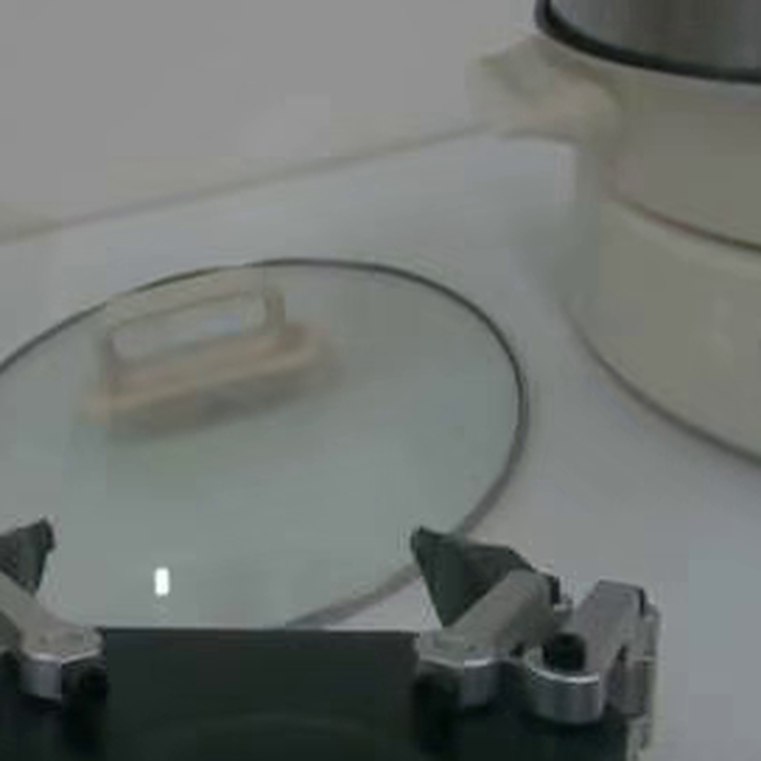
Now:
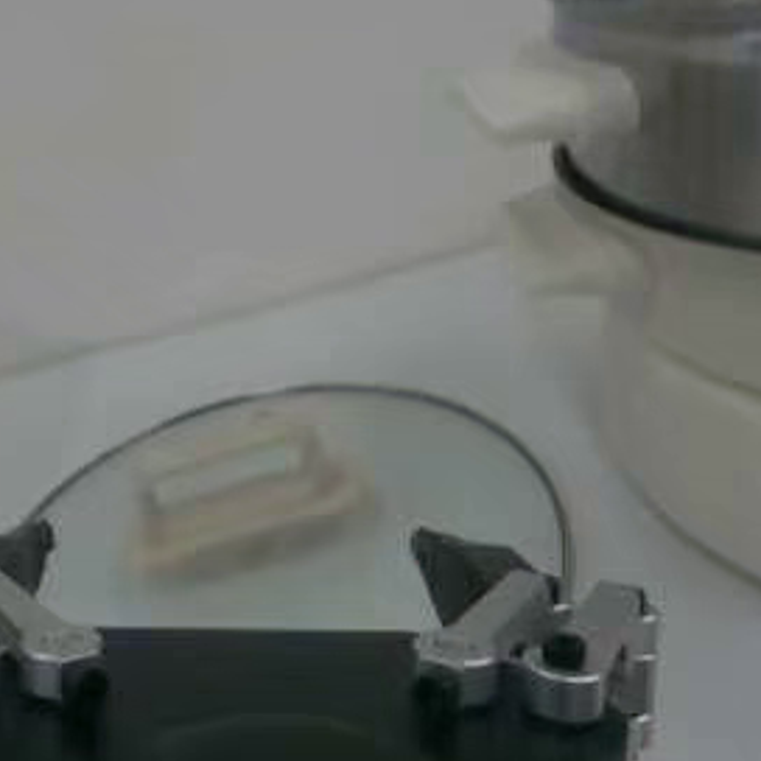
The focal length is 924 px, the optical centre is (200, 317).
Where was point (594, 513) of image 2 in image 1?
[552, 377]
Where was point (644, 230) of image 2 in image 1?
[623, 69]
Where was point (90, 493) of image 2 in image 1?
[50, 354]
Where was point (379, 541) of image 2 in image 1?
[339, 402]
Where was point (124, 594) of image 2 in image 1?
[80, 446]
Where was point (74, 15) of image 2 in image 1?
out of view
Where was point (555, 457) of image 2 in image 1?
[517, 326]
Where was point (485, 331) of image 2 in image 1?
[456, 211]
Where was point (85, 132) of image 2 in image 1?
out of view
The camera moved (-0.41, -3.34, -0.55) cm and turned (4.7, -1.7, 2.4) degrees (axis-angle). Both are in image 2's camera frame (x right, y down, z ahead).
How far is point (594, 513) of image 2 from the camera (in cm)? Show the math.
Same point in image 1: (552, 377)
Lens distortion: small
Corrected for the turn = (552, 377) rotated by (-4.7, 1.7, -2.4) degrees = (591, 439)
Shift in y = 439 - 513 = -74 px
Pixels from centre = 439 - 317 = 122 px
Depth = (focal length * move down - pixels from centre * move ahead) / shift = (924 * (-3.34) - 122 * (-0.55)) / (-74) = (-3086.16 - (-67.1)) / (-74) = -3019.06 / (-74) = 40.8 cm
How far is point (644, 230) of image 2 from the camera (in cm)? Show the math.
Same point in image 1: (623, 69)
Lens distortion: small
Corrected for the turn = (623, 69) rotated by (-4.7, 1.7, -2.4) degrees = (639, 128)
Shift in y = 128 - 230 = -102 px
Pixels from centre = 128 - 317 = -189 px
Depth = (focal length * move down - pixels from centre * move ahead) / shift = (924 * (-3.34) - (-189) * (-0.55)) / (-102) = (-3086.16 - 103.95) / (-102) = -3190.11 / (-102) = 31.3 cm
